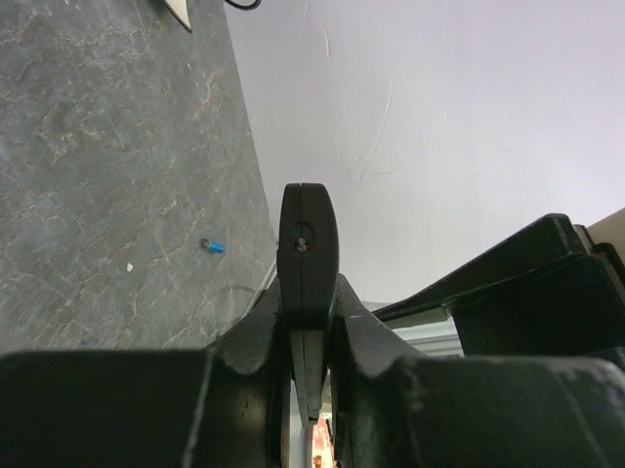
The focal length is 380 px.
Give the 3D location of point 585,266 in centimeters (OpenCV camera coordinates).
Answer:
(11.6, 1.4, 16.5)

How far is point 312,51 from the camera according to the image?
695 millimetres

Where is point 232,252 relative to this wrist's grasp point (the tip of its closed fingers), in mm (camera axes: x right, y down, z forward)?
(-114, 4, 372)

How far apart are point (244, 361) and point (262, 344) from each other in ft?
0.04

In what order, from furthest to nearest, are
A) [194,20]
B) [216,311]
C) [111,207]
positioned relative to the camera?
[194,20] > [216,311] > [111,207]

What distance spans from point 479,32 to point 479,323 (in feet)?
2.11

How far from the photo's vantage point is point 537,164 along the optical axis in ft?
2.42

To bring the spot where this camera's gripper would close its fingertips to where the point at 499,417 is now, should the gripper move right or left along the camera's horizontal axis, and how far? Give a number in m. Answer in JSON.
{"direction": "right", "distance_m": 0.017}

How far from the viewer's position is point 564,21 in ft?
2.16

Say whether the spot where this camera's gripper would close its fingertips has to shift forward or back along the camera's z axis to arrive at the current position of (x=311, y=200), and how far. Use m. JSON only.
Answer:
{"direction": "back", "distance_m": 0.056}

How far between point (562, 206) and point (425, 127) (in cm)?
32.4

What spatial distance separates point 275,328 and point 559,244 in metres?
0.14

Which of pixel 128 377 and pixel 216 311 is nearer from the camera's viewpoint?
pixel 128 377

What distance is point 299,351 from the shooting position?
0.10 m

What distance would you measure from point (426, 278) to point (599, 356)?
0.68 metres

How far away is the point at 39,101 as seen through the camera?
0.754ft

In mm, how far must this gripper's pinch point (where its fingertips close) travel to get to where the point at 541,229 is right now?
107

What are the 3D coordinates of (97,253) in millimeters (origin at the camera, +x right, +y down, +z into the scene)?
(-151, 12, 259)

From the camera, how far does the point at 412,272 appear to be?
82.6 centimetres

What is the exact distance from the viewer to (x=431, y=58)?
0.69 meters

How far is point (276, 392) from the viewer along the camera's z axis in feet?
0.26

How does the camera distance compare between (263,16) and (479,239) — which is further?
(479,239)

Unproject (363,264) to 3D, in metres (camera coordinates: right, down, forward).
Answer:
(0.097, 0.064, 0.825)

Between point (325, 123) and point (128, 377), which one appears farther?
point (325, 123)

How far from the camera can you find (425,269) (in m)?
0.82

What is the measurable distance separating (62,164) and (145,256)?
10.0 centimetres

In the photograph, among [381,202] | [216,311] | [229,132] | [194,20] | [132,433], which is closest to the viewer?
[132,433]
